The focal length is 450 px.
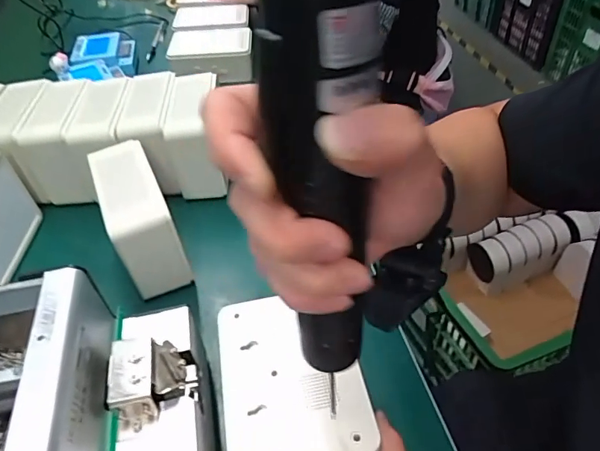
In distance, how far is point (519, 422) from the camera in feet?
1.379

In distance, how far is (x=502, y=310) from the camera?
1071 millimetres

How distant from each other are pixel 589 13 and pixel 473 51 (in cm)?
54.6

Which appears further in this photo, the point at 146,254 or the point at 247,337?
the point at 146,254

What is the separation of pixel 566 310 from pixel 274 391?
96.6 centimetres

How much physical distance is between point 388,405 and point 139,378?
196 mm

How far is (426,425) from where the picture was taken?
353 millimetres

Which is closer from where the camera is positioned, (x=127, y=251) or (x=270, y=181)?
(x=270, y=181)

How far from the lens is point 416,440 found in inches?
13.59

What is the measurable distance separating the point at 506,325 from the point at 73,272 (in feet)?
3.297

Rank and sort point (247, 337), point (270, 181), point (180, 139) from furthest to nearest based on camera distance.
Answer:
point (180, 139) > point (247, 337) > point (270, 181)

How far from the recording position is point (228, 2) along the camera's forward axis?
0.900m

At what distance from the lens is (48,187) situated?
53.8cm

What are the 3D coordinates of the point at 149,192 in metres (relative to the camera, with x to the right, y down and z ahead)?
(-0.140, -0.031, 0.419)

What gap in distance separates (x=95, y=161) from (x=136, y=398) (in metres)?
0.265

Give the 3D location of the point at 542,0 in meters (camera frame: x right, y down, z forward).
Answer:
(1.060, -0.985, 1.974)

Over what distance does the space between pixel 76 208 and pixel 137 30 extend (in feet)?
1.844

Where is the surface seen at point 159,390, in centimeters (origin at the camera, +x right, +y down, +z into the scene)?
(-8.9, 10.4, 28.6)

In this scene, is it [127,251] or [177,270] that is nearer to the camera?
[127,251]

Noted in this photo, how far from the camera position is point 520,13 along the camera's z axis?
2006mm

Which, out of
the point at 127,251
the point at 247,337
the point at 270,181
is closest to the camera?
the point at 270,181

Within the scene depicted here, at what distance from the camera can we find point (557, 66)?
1919mm

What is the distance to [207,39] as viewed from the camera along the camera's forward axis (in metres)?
0.818
